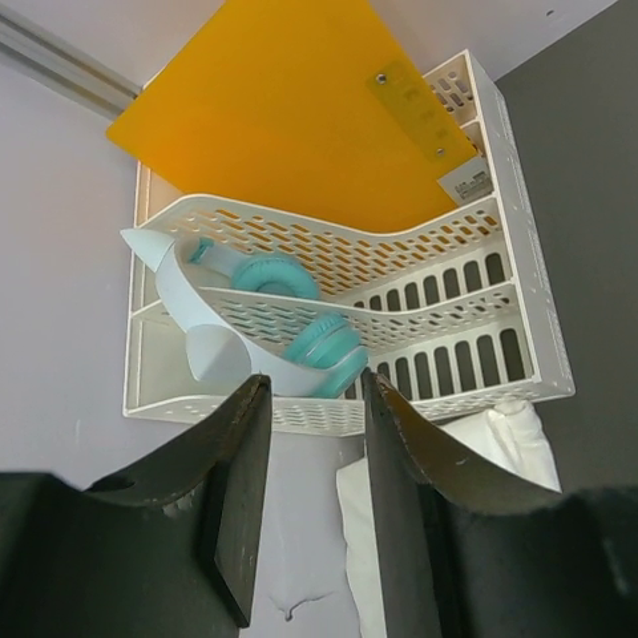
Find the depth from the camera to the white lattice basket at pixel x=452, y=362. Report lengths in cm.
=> 52.1 cm
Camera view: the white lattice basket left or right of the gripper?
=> Right
